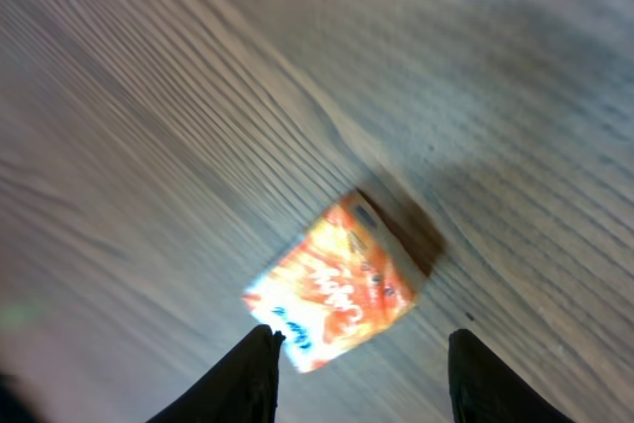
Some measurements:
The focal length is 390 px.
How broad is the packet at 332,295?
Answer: 69 millimeters
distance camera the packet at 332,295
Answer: 169 millimeters
